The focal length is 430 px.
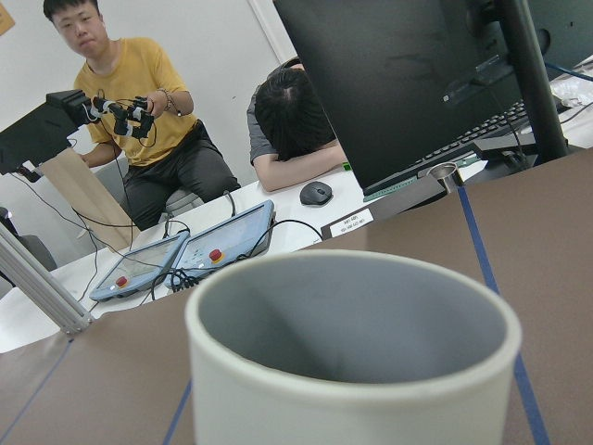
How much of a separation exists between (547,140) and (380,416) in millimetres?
677

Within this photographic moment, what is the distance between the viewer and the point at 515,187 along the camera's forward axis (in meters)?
0.568

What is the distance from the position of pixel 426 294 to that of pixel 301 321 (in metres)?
0.046

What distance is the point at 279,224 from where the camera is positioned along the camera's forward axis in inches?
42.96

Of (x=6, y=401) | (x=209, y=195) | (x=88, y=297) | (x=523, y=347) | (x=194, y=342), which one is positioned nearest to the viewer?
(x=194, y=342)

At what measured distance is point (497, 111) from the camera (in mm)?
696

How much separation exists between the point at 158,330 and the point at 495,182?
589mm

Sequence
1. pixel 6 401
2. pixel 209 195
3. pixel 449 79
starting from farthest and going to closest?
pixel 209 195 > pixel 6 401 > pixel 449 79

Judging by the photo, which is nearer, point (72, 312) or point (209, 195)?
point (72, 312)

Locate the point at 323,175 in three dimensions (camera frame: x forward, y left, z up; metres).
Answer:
(1.201, -0.073, 0.127)

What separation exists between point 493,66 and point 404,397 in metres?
0.695

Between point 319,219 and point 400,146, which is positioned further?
point 319,219

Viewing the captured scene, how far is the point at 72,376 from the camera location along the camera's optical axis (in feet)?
2.497

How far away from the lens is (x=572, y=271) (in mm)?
421

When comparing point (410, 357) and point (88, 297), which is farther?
point (88, 297)

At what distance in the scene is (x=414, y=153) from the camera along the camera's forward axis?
27.42 inches

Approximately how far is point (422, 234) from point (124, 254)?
1.131 m

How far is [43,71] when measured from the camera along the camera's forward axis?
2.534 m

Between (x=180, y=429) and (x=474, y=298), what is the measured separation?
1.620 ft

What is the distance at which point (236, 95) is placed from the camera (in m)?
2.556

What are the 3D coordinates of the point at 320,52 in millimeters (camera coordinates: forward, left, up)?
(598, -31, 235)

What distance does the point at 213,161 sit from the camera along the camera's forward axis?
1.843 meters

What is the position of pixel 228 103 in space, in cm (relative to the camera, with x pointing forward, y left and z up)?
(258.6, 41.8, 71.1)
